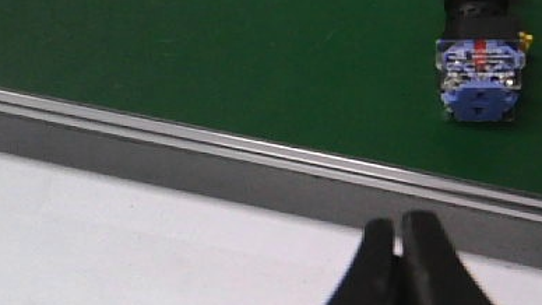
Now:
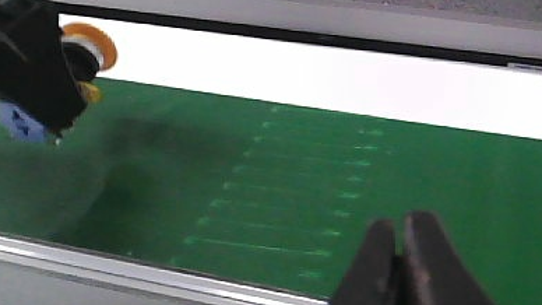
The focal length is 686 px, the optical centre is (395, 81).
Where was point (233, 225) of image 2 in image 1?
[199, 58]
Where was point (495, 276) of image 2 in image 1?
[508, 117]
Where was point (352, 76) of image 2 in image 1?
out of view
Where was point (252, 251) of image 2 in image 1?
[222, 89]
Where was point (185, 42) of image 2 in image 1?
out of view
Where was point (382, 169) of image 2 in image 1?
out of view
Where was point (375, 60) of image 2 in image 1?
out of view
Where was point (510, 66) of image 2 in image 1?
out of view
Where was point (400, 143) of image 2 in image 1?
out of view
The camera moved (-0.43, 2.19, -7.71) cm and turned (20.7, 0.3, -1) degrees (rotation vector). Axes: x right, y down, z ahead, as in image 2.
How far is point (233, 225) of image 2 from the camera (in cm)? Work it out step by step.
Same point in image 1: (199, 58)
Lens distortion: small
With the camera's turn undone = (199, 58) rotated by (-20.7, -0.3, 1) degrees = (182, 311)
Parallax in y = 311 - 225 = 86 px
Pixels from centre = 311 - 81 = 230 px
Depth = (focal length × move down - pixels from centre × move ahead) / parallax = (686 × 2.19 - 230 × (-7.71)) / 86 = (1502.34 - (-1773.3)) / 86 = 3275.64 / 86 = 38.1 cm
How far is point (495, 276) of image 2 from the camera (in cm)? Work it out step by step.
Same point in image 1: (508, 117)
Lens distortion: small
With the camera's turn undone = (508, 117) rotated by (-20.7, -0.3, 1) degrees = (511, 384)
Parallax in y = 384 - 276 = 108 px
Pixels from centre = 384 - 81 = 303 px
Depth = (focal length × move down - pixels from centre × move ahead) / parallax = (686 × 2.19 - 303 × (-7.71)) / 108 = (1502.34 - (-2336.13)) / 108 = 3838.47 / 108 = 35.5 cm
